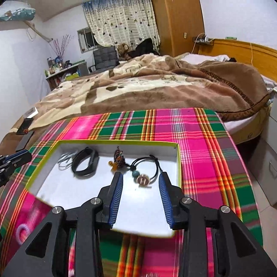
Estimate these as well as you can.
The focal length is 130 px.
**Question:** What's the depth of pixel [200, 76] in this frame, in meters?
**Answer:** The depth is 0.76 meters.

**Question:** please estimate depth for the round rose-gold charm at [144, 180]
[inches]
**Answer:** Approximately 8 inches.

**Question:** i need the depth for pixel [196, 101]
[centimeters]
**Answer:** I'd estimate 51 centimeters.

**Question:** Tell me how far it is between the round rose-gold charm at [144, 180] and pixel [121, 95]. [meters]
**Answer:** ~0.57 meters

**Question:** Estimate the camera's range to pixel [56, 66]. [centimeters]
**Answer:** The depth is 194 centimeters.

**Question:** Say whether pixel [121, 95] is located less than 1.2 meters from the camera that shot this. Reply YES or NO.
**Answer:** YES

